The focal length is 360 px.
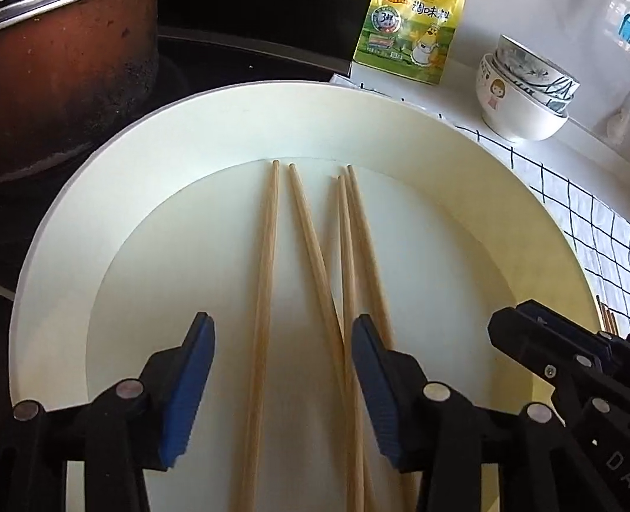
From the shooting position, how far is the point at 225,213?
0.667 feet

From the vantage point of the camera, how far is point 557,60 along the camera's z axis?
1.257 feet

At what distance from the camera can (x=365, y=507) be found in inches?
5.30

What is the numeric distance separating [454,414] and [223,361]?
0.383ft

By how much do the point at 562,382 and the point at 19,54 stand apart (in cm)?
23.7

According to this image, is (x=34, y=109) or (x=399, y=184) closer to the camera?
(x=34, y=109)

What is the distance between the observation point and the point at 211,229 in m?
0.20

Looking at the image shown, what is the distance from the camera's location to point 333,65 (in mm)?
381

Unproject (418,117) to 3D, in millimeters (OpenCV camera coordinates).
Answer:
(70, -89, 217)

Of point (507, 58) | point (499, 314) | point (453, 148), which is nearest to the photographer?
point (499, 314)

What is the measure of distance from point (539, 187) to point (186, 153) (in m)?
0.36

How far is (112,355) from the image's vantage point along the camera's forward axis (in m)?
0.14

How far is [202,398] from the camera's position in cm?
14.9

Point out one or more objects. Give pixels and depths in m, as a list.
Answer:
- pot [25, 72]: 0.099 m

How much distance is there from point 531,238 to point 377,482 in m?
0.17

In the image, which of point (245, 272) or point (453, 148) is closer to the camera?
point (245, 272)

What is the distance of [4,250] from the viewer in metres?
0.15

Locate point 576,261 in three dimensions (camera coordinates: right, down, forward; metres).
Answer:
(0.162, 0.006, 0.179)
